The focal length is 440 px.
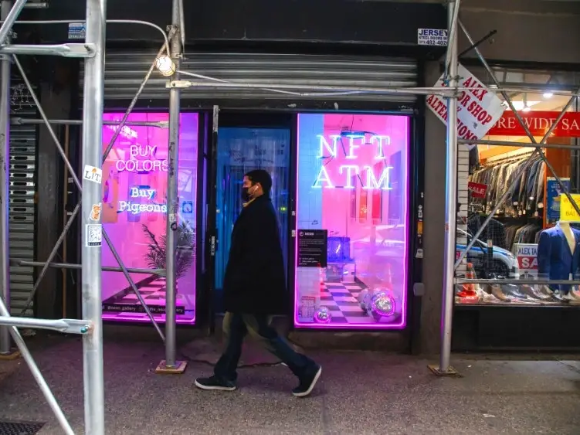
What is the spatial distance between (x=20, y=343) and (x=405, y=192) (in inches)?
169

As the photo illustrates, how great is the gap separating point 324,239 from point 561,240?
290 centimetres

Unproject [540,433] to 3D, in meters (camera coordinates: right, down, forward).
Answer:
(1.96, 1.69, 3.52)

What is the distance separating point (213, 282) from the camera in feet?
18.1

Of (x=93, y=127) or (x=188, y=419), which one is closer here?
(x=93, y=127)

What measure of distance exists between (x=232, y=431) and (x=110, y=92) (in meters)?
4.21

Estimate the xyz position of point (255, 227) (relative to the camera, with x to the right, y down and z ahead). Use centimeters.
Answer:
(-31, 9, 393)

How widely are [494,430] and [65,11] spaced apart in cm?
603

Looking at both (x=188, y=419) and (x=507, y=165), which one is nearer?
(x=188, y=419)

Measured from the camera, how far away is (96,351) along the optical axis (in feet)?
7.73

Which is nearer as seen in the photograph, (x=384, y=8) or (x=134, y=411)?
(x=134, y=411)

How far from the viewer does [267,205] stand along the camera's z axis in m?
4.01

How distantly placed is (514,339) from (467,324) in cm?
58

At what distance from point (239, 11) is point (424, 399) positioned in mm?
4410

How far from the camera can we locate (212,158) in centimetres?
522

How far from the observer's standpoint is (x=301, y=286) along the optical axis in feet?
18.1

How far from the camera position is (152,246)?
222 inches

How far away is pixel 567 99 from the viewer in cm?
575

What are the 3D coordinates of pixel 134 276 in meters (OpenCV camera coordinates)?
(-2.05, 0.79, 5.77)

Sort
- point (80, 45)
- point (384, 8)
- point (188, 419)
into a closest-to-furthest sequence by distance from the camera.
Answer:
point (80, 45), point (188, 419), point (384, 8)

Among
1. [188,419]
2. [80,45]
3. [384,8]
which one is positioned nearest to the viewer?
[80,45]

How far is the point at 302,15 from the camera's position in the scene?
4.94 m

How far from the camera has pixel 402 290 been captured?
17.9 ft
